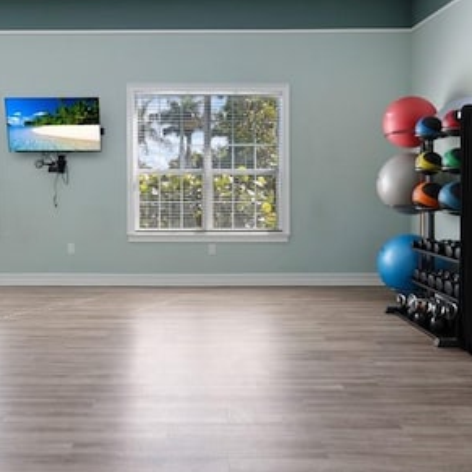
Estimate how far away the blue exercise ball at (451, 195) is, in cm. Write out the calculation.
Edges: (455, 180), (455, 214)
True span ≈ 25.5 cm
Span in pixels = 214 − 180 = 34 px
Focal length ≈ 540 px
Distance = focal length × true span ÷ span in pixels = 540 × 25.5 ÷ 34 = 405.0 cm
